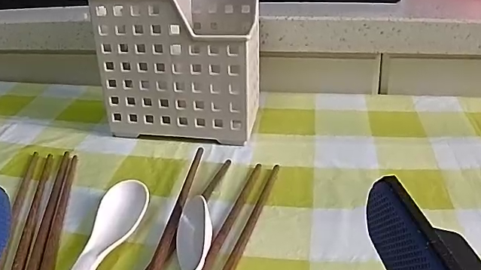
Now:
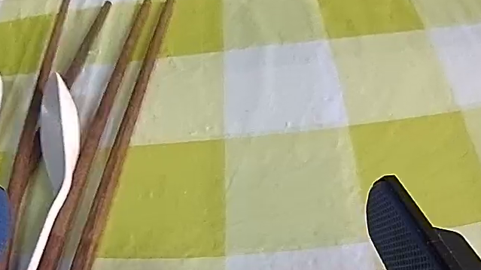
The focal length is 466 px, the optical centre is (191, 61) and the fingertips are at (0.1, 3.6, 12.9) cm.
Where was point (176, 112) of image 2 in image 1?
[276, 240]
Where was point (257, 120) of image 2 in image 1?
[333, 252]
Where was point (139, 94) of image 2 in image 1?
[251, 225]
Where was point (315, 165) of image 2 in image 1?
out of view
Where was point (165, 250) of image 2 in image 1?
out of view
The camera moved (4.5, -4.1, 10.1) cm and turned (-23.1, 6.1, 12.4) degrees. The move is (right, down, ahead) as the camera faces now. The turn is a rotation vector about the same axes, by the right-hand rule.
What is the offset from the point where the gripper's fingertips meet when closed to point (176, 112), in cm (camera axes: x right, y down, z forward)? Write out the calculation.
Same point in image 1: (276, 240)
Lens distortion: too large to triangulate
Depth by eye ≈ 22.8 cm
Right of the camera = (x − centre x) × depth ÷ focal length = (176 − 191) × 22.8 ÷ 466 = -0.7 cm
Down from the camera = (y − centre y) × depth ÷ focal length = (112 − 61) × 22.8 ÷ 466 = 2.5 cm
Offset = (right, down, depth) − fingertips = (-0.7, 2.5, 22.8) − (0.1, 3.6, 12.9) = (-0.8, -1.1, 9.9) cm
Would the fingertips close on that exact spot? no
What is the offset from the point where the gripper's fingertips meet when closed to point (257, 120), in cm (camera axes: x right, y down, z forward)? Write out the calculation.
Same point in image 1: (333, 252)
Lens distortion: too large to triangulate
Depth by eye ≈ 21.5 cm
Right of the camera = (x − centre x) × depth ÷ focal length = (257 − 191) × 21.5 ÷ 466 = 3.0 cm
Down from the camera = (y − centre y) × depth ÷ focal length = (120 − 61) × 21.5 ÷ 466 = 2.7 cm
Offset = (right, down, depth) − fingertips = (3.0, 2.7, 21.5) − (0.1, 3.6, 12.9) = (2.9, -0.9, 8.6) cm
Would the fingertips close on that exact spot? no
